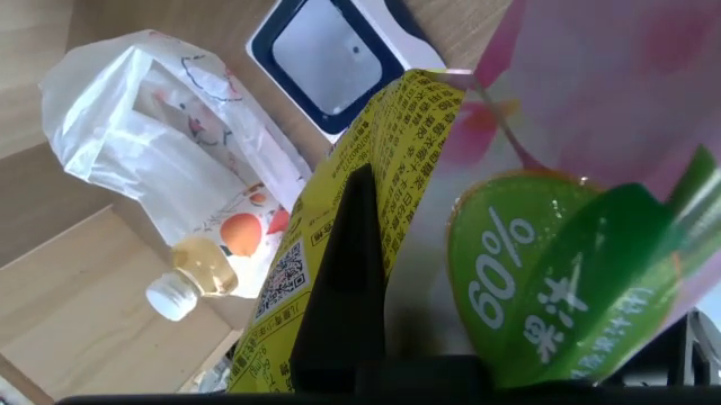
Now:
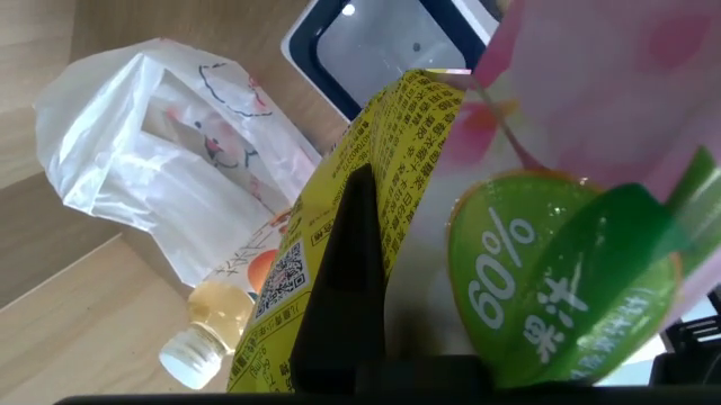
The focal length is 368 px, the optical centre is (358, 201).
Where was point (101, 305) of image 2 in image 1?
[94, 268]
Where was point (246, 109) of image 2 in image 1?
[221, 95]
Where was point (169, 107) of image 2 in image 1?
[157, 90]
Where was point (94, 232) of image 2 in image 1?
[86, 202]
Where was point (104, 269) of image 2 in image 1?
[96, 236]
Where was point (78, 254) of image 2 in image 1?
[72, 222]
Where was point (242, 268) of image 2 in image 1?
[216, 226]
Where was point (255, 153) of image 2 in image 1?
[230, 133]
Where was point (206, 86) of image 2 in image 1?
[187, 74]
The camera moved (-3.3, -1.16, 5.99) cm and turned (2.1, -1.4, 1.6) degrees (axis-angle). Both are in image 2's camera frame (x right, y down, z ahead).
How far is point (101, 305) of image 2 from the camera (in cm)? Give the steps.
Match in image 1: (94, 268)
Lens distortion: small
Corrected for the turn = (94, 268) rotated by (-2.1, 1.4, -1.6) degrees = (108, 288)
Disparity in y = 288 - 305 = -17 px
Pixels from centre = 288 - 201 = 87 px
Depth = (focal length * move down - pixels from centre * move ahead) / disparity = (368 * (-1.16) - 87 * 5.99) / (-17) = (-426.88 - 521.13) / (-17) = -948.01 / (-17) = 55.8 cm
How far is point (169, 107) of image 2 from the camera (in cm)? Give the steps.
Match in image 1: (157, 90)
Lens distortion: small
Corrected for the turn = (157, 90) rotated by (-2.1, 1.4, -1.6) degrees = (168, 111)
Disparity in y = 111 - 107 = 4 px, too small to triangulate
Depth ≈ 34.7 cm
